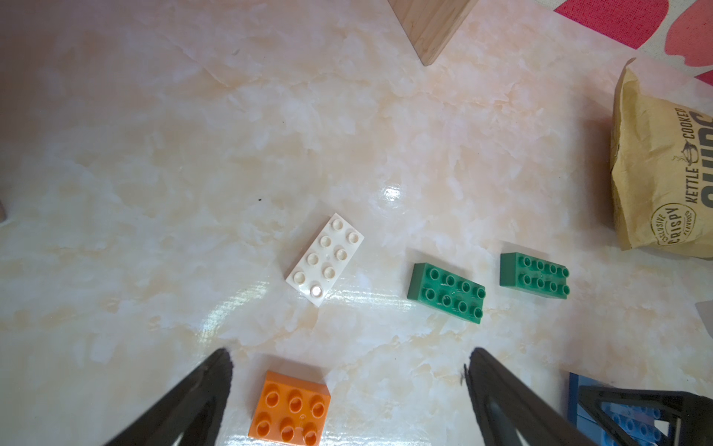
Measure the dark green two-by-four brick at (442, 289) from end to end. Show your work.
Actual size ~ 6.7 cm
Edges: (411, 278), (482, 305)
Apparent size = sqrt((482 - 411)**2 + (305 - 278)**2) = 76 px
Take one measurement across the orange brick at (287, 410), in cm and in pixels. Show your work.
Actual size ~ 4.7 cm
Edges: (258, 403), (324, 420)
Apparent size = sqrt((324 - 258)**2 + (420 - 403)**2) = 68 px
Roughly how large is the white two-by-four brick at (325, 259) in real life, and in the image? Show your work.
Actual size ~ 6.2 cm
Edges: (302, 293), (350, 225)
Apparent size = sqrt((350 - 302)**2 + (293 - 225)**2) = 83 px
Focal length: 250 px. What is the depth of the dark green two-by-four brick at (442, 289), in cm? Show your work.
Distance = focal length * actual size / apparent size = 250 * 6.7 / 76 = 22.0 cm
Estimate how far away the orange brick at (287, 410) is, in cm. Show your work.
Distance = focal length * actual size / apparent size = 250 * 4.7 / 68 = 17.3 cm
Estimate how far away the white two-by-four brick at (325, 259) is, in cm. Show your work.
Distance = focal length * actual size / apparent size = 250 * 6.2 / 83 = 18.7 cm
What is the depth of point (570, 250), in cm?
28.9
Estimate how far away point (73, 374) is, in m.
0.158
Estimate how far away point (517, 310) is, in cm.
25.5
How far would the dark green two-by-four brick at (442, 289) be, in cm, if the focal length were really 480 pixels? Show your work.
Distance = focal length * actual size / apparent size = 480 * 6.7 / 76 = 42.3 cm
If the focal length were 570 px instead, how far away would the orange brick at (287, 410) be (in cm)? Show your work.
Distance = focal length * actual size / apparent size = 570 * 4.7 / 68 = 39.4 cm
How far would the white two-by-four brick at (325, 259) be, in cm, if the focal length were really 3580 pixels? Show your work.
Distance = focal length * actual size / apparent size = 3580 * 6.2 / 83 = 267.4 cm
